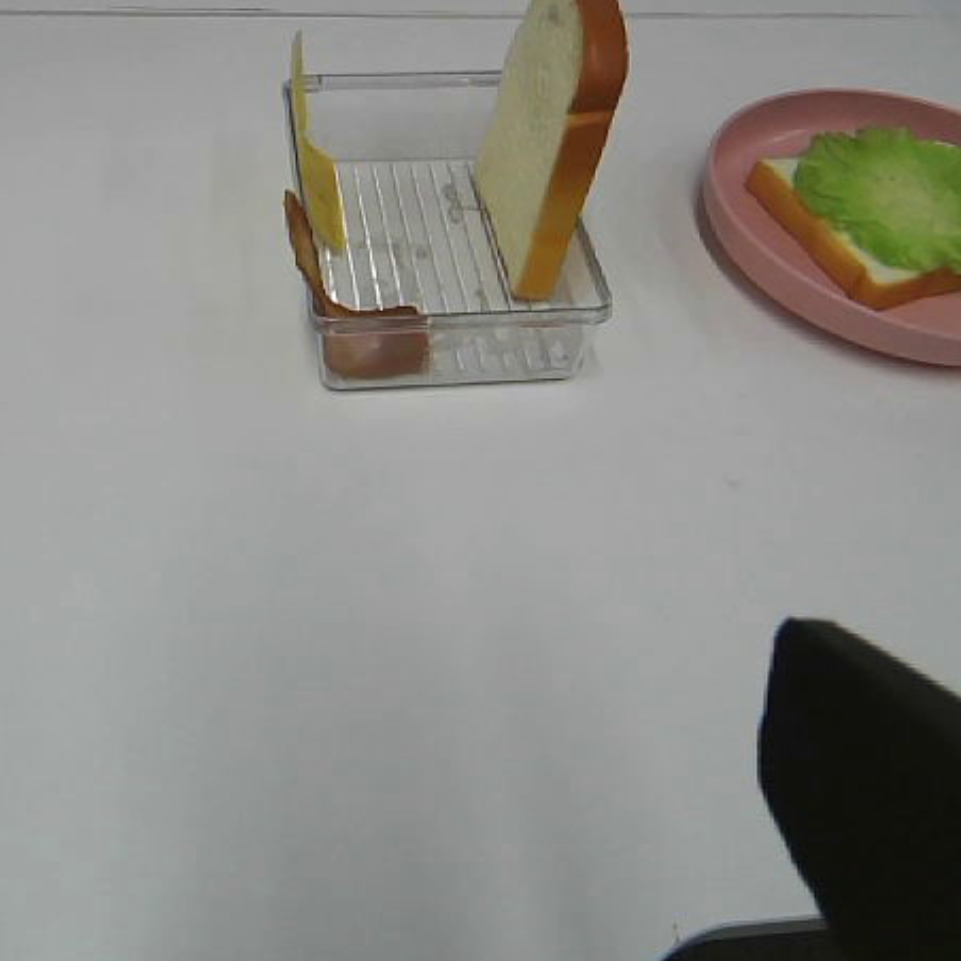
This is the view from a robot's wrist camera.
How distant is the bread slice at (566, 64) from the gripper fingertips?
15.6 in
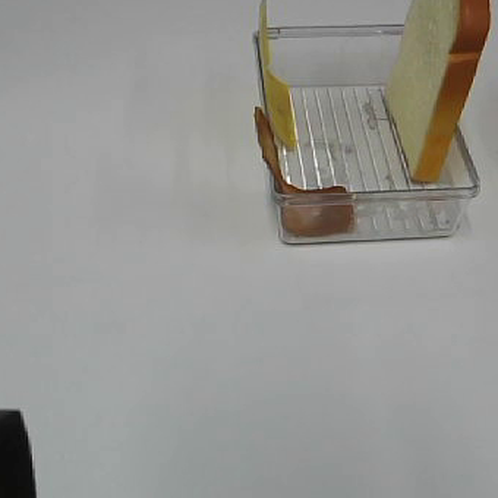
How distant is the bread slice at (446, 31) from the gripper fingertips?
15.6 in
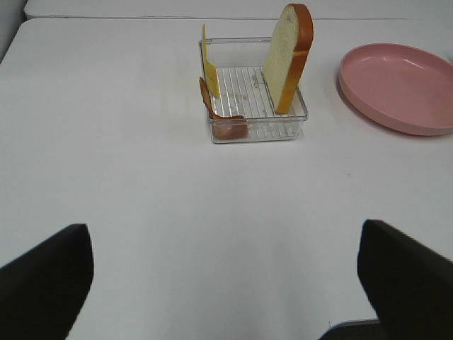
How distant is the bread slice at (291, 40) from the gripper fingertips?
15.6 in
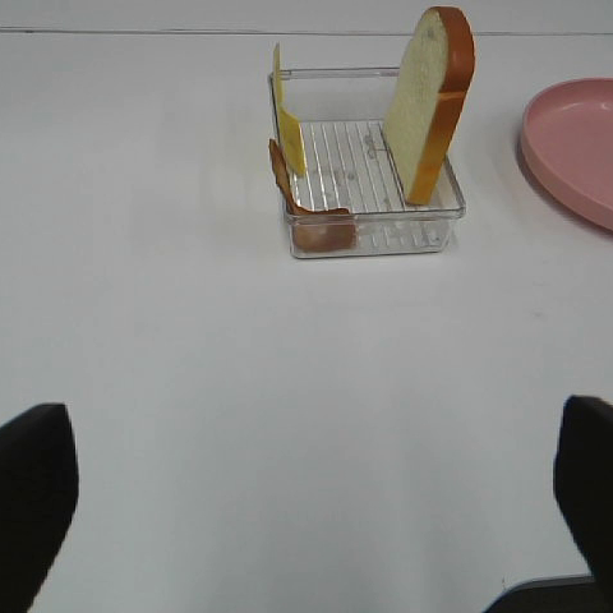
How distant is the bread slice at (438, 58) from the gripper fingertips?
15.7 in
